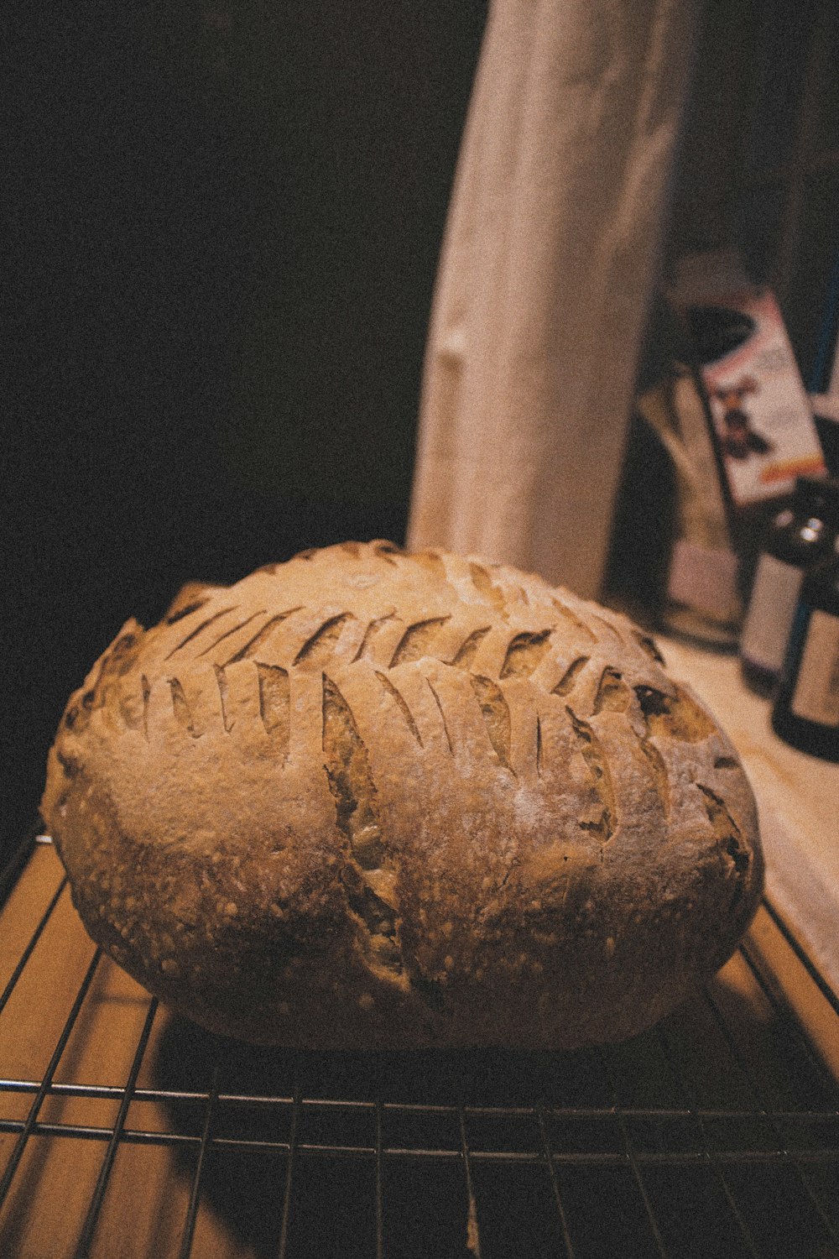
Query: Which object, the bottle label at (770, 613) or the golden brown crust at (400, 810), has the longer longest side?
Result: golden brown crust
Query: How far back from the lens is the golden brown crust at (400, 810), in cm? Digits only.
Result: 35.8
